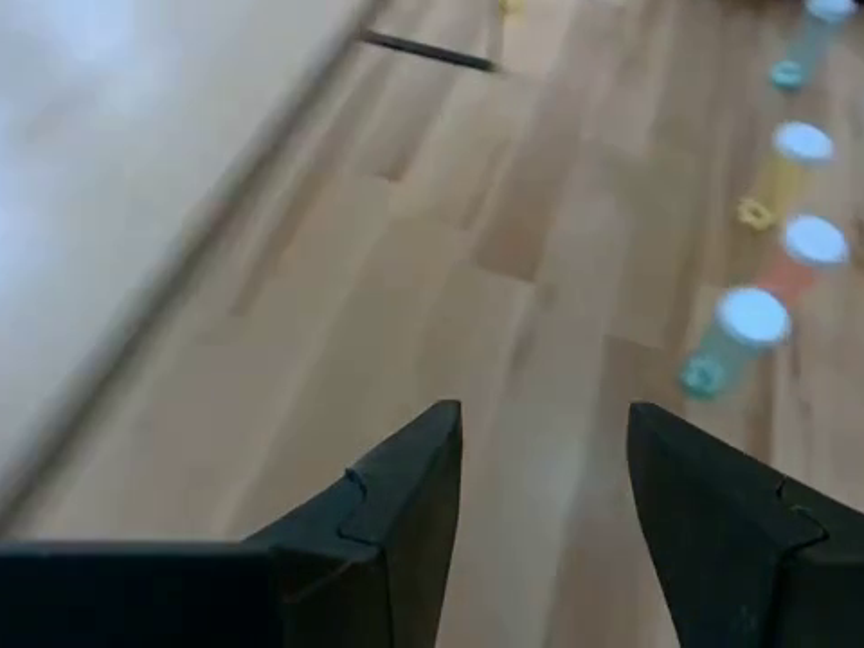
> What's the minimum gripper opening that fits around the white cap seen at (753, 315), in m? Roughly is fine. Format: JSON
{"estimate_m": 0.03}
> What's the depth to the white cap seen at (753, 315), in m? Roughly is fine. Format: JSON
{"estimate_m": 0.24}
